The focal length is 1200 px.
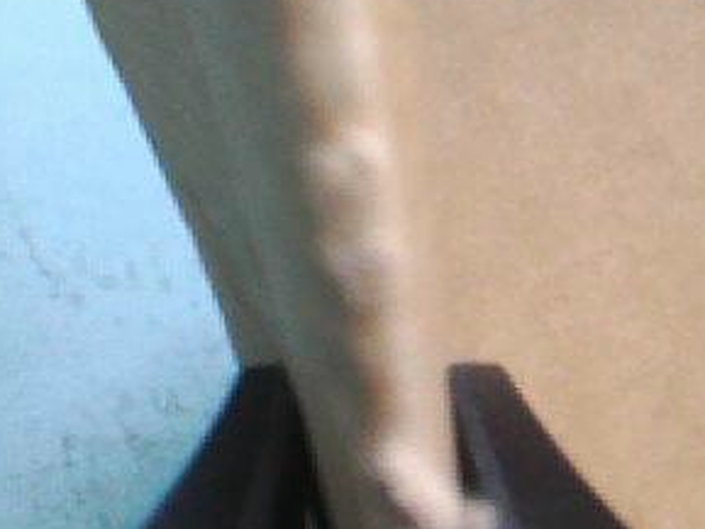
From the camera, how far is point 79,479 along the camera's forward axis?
0.375m

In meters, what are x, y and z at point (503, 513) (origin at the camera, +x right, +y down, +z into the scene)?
(0.011, 0.018, 0.090)

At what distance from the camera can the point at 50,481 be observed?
1.224ft

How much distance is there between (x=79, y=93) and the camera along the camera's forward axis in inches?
16.44

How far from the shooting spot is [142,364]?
0.389m

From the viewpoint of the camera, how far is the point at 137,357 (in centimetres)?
39.0

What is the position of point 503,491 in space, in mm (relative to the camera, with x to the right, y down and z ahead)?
(11, 17, 93)

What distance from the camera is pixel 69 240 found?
1.311ft

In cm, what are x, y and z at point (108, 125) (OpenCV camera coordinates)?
(-8.4, -4.8, 41.5)

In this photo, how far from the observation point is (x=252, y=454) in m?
0.099

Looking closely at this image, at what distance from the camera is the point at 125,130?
415 millimetres

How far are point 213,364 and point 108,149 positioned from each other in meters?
0.083

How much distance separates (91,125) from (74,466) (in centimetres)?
11.5

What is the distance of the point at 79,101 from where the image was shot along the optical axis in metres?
0.417
